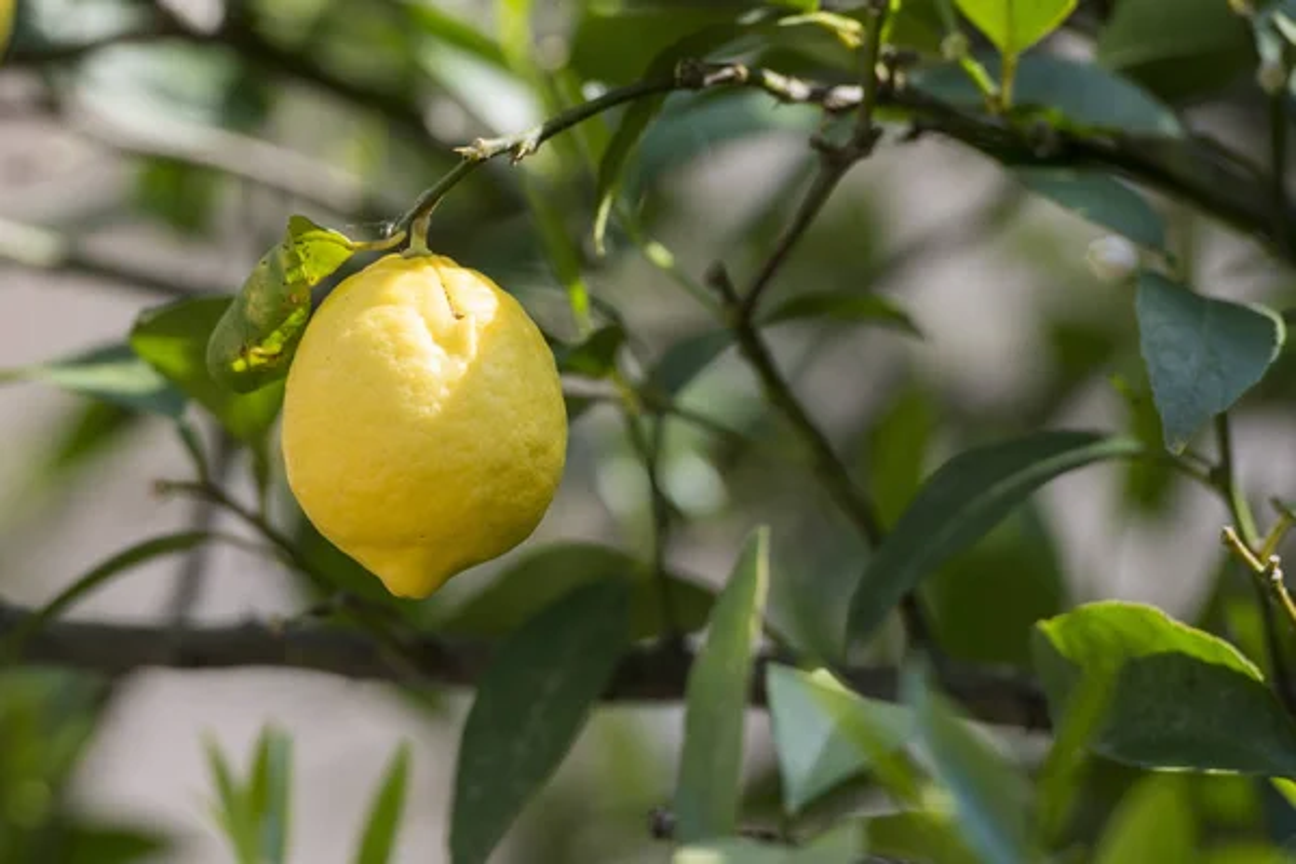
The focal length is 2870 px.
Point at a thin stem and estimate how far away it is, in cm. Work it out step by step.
Pixel: (530, 141)
Edge pixels: (396, 223), (681, 76)
Apparent size = sqrt((681 - 396)^2 + (223 - 76)^2) = 321 px
Physical size ≈ 8.1 cm
Distance from the camera = focal length * physical size / apparent size = 2870 * 8.1 / 321 = 72.4 cm
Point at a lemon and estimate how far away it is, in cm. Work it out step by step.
Pixel: (422, 420)
Edge pixels: (413, 255), (430, 592)
Apparent size = sqrt((430 - 413)^2 + (592 - 255)^2) = 337 px
Physical size ≈ 8.4 cm
Distance from the camera = focal length * physical size / apparent size = 2870 * 8.4 / 337 = 71.5 cm
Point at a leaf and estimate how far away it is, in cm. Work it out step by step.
Pixel: (722, 703)
Edge pixels: (694, 841), (754, 530)
Apparent size = sqrt((754 - 694)^2 + (841 - 530)^2) = 317 px
Physical size ≈ 7.7 cm
Distance from the camera = focal length * physical size / apparent size = 2870 * 7.7 / 317 = 69.7 cm
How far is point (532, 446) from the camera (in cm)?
71.9
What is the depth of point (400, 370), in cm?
70.5
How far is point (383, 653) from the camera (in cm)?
95.2
